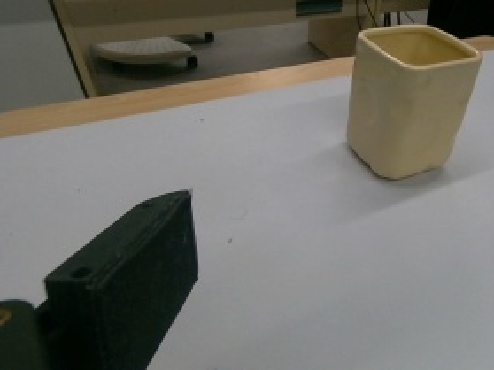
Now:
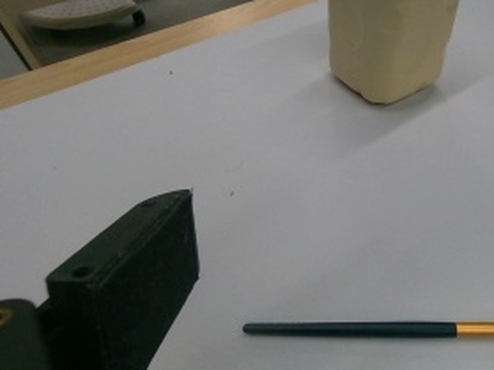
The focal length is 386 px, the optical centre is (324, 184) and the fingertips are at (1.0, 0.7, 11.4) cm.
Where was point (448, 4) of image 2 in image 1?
[460, 99]
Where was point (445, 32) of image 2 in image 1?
[455, 123]
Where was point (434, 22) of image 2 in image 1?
[444, 112]
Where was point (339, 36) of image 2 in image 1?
[356, 111]
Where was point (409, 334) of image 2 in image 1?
out of view
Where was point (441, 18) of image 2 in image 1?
[452, 110]
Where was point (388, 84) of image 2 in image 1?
[396, 160]
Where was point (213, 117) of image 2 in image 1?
[229, 166]
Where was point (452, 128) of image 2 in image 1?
[451, 211]
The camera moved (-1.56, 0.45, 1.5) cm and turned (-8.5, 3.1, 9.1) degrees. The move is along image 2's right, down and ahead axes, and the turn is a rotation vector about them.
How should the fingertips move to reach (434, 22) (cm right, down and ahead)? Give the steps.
Match in image 1: (444, 112)
Lens distortion: small
Without the rotation = (444, 112) rotated by (8.5, -3.1, -9.1) degrees = (408, 35)
Disparity in x = 408 − 434 = -26 px
Pixels from centre = 408 − 324 = 84 px
Depth = (focal length × move right − pixels from centre × move ahead) / disparity = (386 × (-1.56) − 84 × 1.5) / (-26) = (-602.16 − 126) / (-26) = -728.16 / (-26) = 28.0 cm
Right of the camera ≈ 8.1 cm
Down from the camera ≈ -11.9 cm
From the fingertips = (right, down, depth) − fingertips = (8.1, -11.9, 28.0) − (1.0, 0.7, 11.4) = (7.1, -12.6, 16.6) cm
Is that point where the fingertips would close? no
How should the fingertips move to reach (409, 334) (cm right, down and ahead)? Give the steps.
Match in image 1: out of view, so can't triangulate
Depth ≈ 19.7 cm
Right of the camera = (x − centre x) × depth / focal length = (409 − 324) × 19.7 / 386 = 4.3 cm
Down from the camera = (y − centre y) × depth / focal length = (334 − 184) × 19.7 / 386 = 7.7 cm
From the fingertips = (right, down, depth) − fingertips = (4.3, 7.7, 19.7) − (1.0, 0.7, 11.4) = (3.3, 7.0, 8.3) cm
Is that point where the fingertips would close? no
